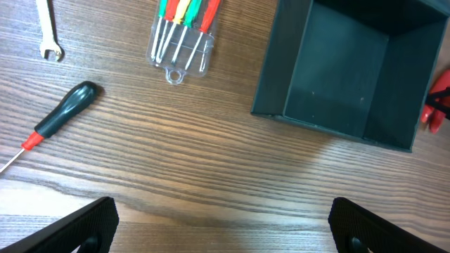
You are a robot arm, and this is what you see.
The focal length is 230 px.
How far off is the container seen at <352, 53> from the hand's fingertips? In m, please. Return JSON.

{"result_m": 0.347}

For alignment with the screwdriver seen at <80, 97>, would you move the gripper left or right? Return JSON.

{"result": "left"}

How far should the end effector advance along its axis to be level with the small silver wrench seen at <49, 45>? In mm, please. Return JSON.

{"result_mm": 183}

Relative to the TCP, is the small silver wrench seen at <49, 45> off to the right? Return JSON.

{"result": false}

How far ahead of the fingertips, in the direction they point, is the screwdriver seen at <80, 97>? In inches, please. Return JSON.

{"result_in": 6.2}

